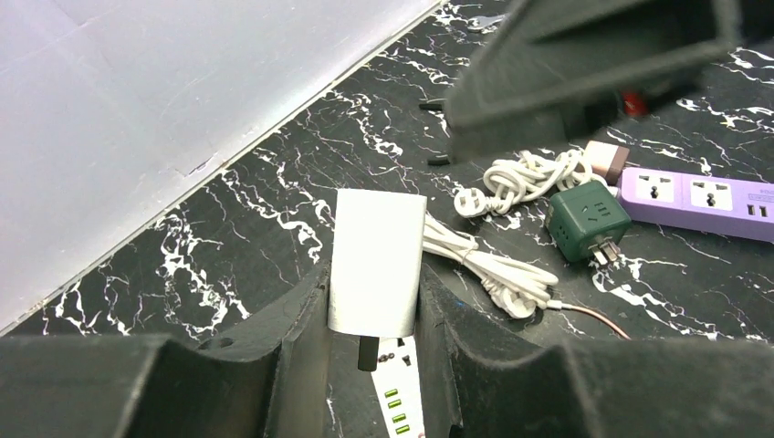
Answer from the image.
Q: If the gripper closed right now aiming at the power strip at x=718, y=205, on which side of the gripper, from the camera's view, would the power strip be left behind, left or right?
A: right
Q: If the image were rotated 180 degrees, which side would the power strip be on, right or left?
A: left
